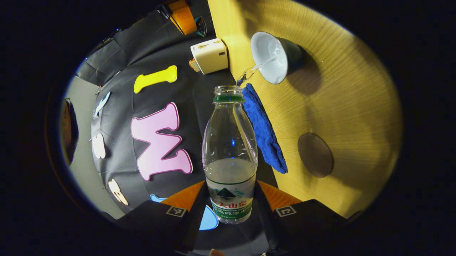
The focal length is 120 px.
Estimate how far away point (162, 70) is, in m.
0.521
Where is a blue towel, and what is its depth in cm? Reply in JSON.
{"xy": [266, 139], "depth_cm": 33.8}
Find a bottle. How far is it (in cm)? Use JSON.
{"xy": [230, 151], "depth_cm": 9.7}
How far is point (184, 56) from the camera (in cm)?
55.2
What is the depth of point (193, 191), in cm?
10.7
